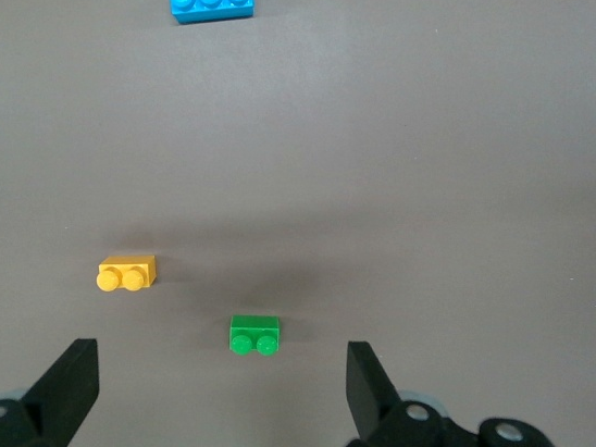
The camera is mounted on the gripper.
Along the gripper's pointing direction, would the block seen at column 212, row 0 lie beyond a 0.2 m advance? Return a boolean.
True
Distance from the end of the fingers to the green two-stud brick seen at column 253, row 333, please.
0.388 m.
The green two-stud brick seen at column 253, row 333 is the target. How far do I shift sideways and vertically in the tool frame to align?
Right 0.013 m and down 0.151 m.
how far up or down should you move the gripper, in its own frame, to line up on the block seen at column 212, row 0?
Up 0.247 m.
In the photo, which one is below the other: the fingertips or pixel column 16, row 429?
Pixel column 16, row 429.
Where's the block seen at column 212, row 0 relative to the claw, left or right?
Left.
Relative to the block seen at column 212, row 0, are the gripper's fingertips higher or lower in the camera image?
Lower.
